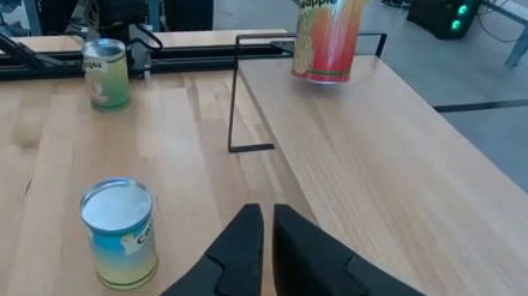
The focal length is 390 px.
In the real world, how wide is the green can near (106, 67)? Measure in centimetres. 6.4 centimetres
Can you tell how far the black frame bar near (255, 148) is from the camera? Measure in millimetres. 598 millimetres
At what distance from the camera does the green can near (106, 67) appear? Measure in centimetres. 60.0 centimetres
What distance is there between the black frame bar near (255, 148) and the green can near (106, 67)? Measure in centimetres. 26.2 centimetres
